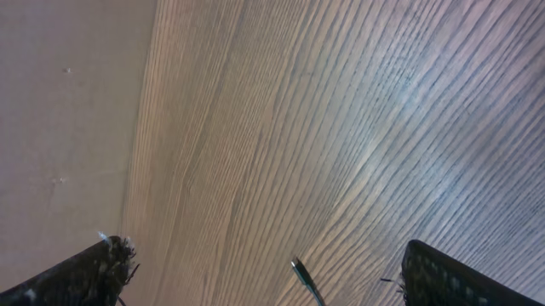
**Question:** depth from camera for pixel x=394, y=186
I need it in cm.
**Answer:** Depth: 25.7 cm.

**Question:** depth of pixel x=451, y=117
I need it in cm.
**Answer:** I'd say 22.3 cm.

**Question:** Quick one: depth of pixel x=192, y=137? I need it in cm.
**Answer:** That's 41.4 cm.

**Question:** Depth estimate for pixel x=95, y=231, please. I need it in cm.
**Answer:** The depth is 56.9 cm.

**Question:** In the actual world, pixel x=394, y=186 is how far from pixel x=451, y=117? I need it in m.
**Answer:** Around 0.076 m.

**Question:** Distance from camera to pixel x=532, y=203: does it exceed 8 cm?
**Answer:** Yes

